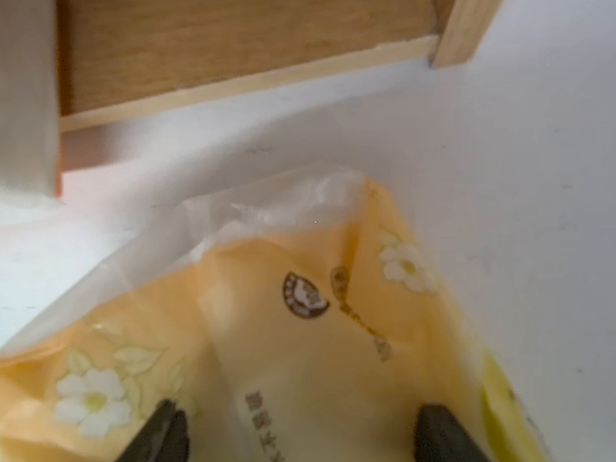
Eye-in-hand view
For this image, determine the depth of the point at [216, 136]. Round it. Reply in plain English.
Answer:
0.14m, roughly.
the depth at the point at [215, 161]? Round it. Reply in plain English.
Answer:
Estimated at 0.14m.
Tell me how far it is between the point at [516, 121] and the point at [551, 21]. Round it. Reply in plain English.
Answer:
0.03m
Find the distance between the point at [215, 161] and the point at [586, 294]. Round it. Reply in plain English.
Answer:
About 0.11m apart.
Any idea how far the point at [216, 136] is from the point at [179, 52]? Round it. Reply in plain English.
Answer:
Around 0.03m.
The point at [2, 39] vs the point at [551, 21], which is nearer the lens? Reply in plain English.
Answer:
The point at [2, 39] sits closer.
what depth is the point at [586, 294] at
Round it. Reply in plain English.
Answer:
Somewhere near 0.12m.
